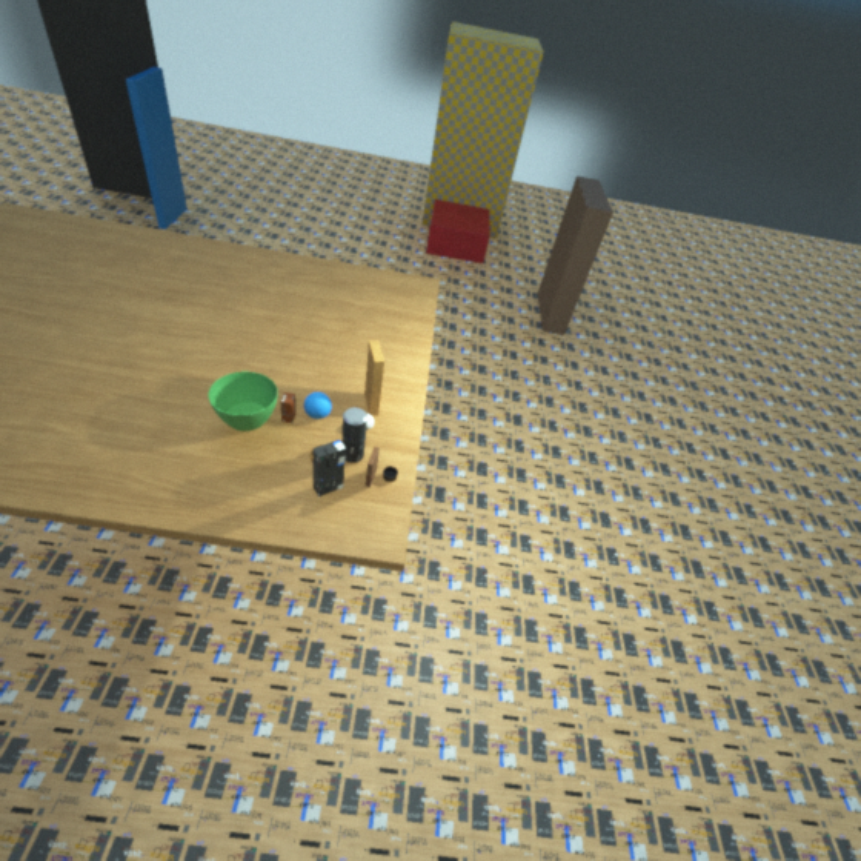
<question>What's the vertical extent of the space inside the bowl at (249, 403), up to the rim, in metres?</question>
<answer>0.075 m.</answer>
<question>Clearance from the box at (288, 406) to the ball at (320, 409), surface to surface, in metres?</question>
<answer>0.019 m.</answer>
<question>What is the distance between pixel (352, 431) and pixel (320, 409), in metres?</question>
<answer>0.160 m.</answer>
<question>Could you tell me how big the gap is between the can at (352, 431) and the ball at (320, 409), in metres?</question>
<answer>0.097 m.</answer>
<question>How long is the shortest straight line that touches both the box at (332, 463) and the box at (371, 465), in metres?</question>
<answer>0.048 m.</answer>
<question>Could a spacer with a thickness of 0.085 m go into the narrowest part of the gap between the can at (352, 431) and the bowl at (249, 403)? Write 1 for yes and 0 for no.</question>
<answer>1</answer>
